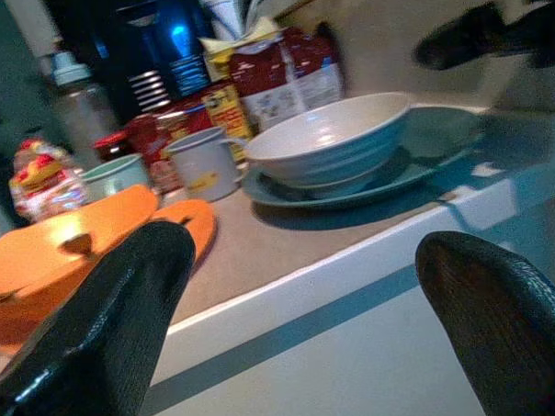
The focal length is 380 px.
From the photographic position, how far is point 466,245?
0.080m

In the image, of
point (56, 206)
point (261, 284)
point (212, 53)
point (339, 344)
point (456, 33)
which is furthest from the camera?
point (212, 53)

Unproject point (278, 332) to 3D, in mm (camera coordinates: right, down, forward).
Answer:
(1, 97, 289)

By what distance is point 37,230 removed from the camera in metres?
0.384

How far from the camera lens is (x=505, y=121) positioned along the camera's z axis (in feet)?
1.105

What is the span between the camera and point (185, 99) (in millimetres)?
572

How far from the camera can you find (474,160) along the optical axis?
322mm

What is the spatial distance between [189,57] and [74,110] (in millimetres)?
233

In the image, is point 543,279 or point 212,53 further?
point 212,53

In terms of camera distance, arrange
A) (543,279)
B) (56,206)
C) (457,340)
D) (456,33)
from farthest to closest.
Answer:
(56,206), (456,33), (457,340), (543,279)

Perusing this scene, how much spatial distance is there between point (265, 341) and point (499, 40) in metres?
0.249

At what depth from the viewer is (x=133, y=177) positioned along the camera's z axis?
48.1 cm

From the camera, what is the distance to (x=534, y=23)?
0.646 feet

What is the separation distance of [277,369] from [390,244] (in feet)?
0.450

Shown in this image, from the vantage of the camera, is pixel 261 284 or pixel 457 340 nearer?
pixel 457 340

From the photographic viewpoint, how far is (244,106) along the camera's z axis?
1.902ft

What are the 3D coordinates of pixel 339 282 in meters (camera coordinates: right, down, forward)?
(0.044, 0.053, 0.269)

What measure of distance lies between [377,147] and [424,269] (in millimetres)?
204

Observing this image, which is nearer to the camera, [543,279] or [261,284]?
[543,279]

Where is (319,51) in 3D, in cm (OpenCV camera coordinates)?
(6.3, -23.6, 56.6)

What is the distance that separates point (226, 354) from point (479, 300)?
0.240m

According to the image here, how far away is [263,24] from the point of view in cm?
67.3

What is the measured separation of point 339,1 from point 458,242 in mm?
529
